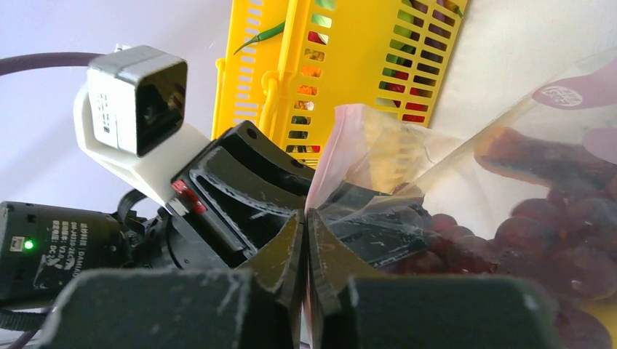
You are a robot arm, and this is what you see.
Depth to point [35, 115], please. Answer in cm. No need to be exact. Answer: 61 centimetres
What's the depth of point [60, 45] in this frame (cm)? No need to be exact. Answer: 59 centimetres
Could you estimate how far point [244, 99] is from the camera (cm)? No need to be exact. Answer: 58 centimetres
